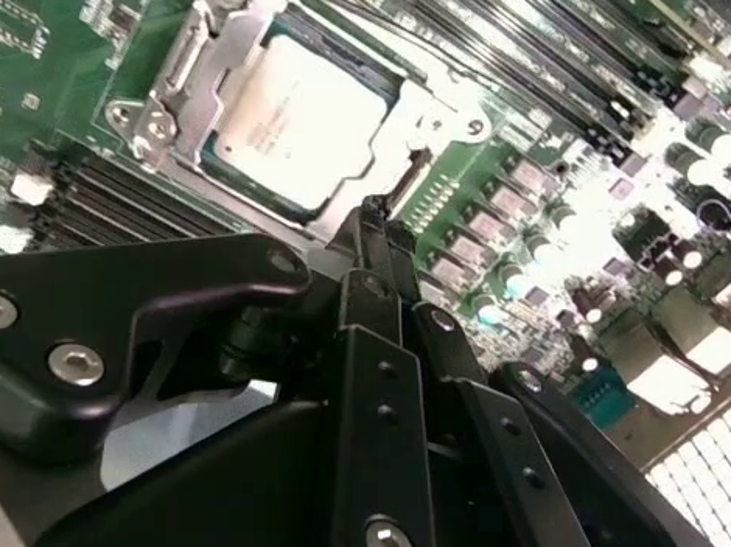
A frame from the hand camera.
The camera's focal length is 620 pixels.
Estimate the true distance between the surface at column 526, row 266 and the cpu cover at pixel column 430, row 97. about 0.072 m
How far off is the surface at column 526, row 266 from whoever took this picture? about 0.219 m
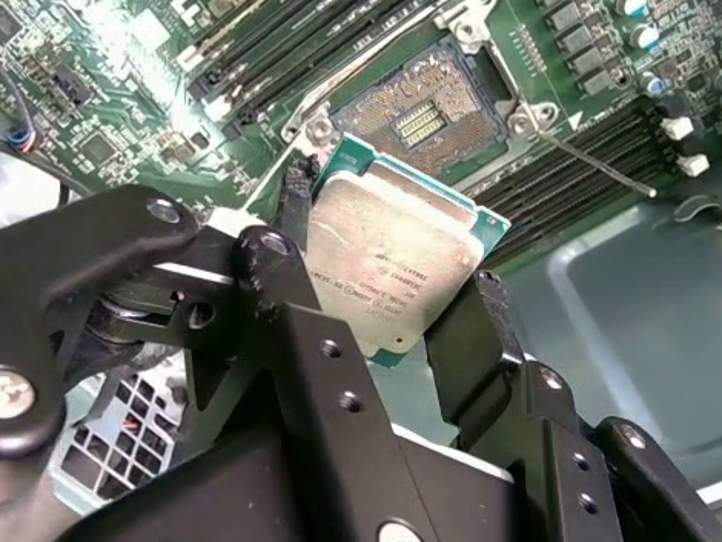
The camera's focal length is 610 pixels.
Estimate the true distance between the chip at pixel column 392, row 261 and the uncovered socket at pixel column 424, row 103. about 0.137 m
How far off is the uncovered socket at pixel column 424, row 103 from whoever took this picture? about 0.258 m
